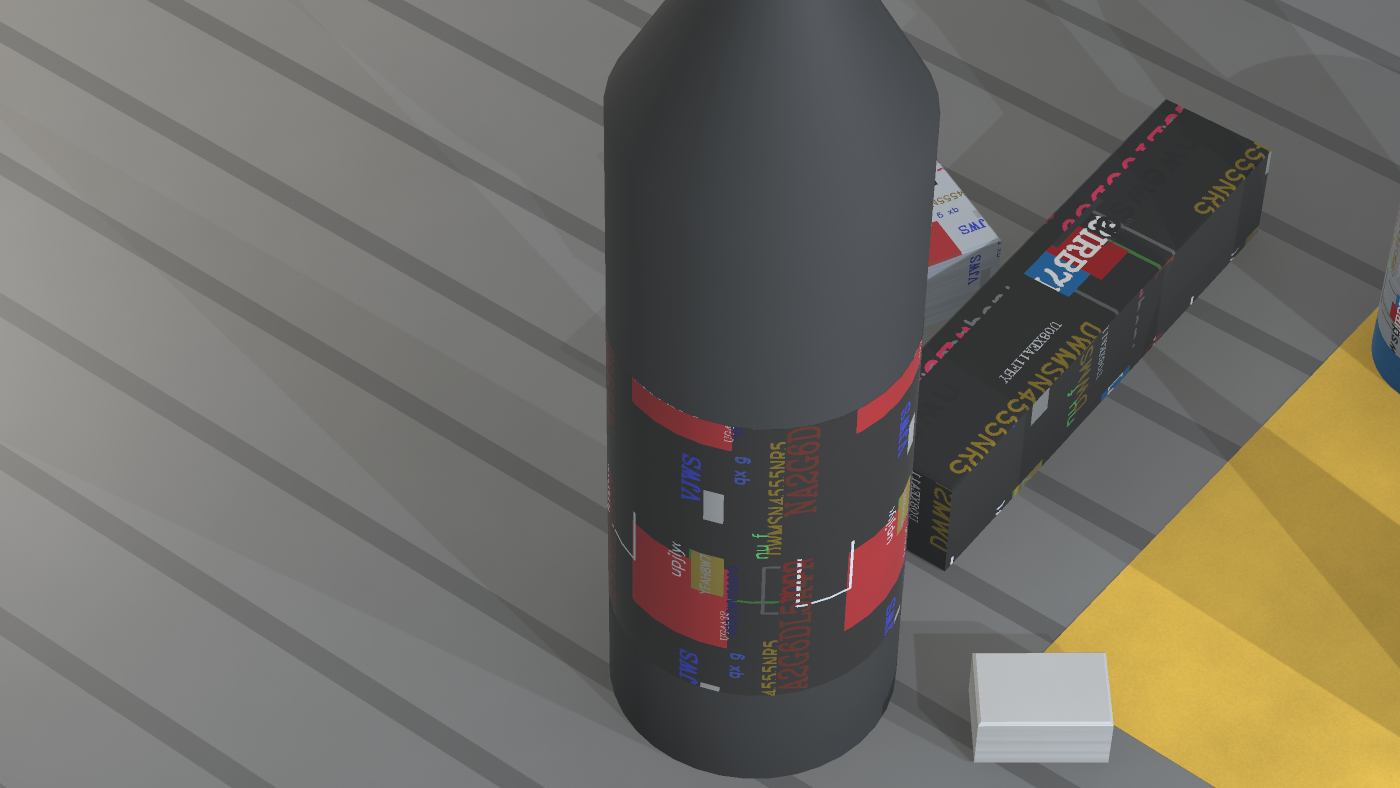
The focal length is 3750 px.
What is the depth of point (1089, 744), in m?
1.116
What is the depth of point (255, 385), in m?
1.225
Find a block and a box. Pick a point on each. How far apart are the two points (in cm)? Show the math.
Block: pixel (1040, 707), depth ~ 111.3 cm
Box: pixel (1074, 317), depth ~ 119.4 cm
Gap in the image plane ~ 11.9 cm
Depth gap = 119.4 - 111.3 = 8.1 cm
Straight-line distance = sqrt(gap in the image plane**2 + depth gap**2) = sqrt(11.9**2 + 8.1**2) = 14.4 cm
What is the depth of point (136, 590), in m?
1.165
